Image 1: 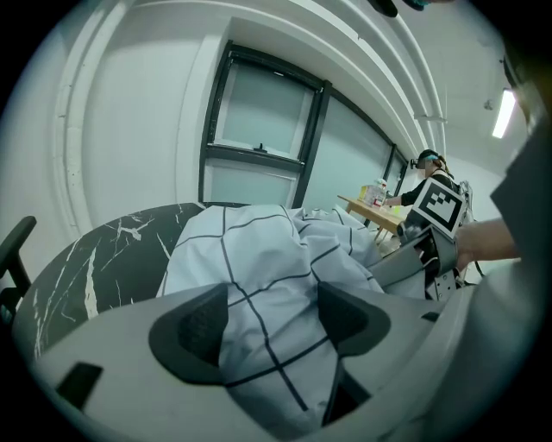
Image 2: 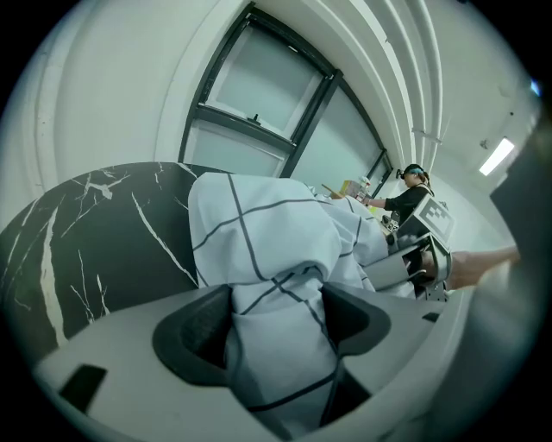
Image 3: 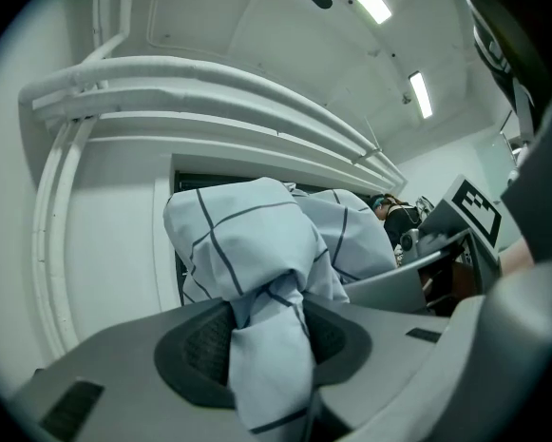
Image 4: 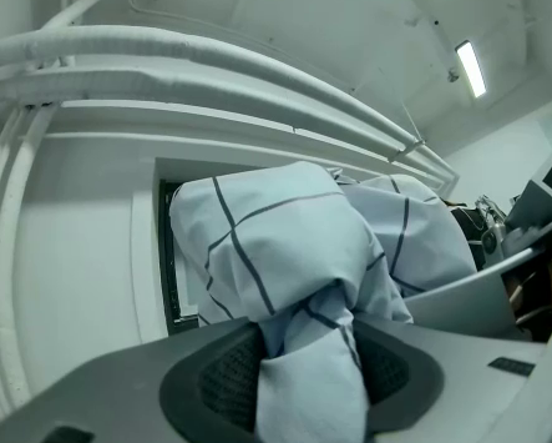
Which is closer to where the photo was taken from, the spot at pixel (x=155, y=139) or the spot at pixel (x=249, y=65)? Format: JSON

{"value": "spot at pixel (x=249, y=65)"}

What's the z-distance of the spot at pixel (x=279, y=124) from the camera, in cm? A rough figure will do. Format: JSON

{"value_cm": 113}

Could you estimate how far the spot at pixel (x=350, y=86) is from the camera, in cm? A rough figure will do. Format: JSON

{"value_cm": 205}

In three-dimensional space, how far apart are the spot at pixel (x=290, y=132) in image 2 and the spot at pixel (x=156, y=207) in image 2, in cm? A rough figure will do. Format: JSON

{"value_cm": 121}

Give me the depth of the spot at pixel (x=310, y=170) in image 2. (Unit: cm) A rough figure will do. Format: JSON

{"value_cm": 140}

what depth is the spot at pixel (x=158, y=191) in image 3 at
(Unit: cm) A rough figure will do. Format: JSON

{"value_cm": 71}

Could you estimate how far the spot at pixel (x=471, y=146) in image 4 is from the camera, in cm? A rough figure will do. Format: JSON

{"value_cm": 236}

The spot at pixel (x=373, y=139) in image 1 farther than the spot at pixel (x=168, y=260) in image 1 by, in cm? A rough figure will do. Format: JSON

{"value_cm": 121}

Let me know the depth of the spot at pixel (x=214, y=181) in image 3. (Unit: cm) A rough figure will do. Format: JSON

{"value_cm": 119}

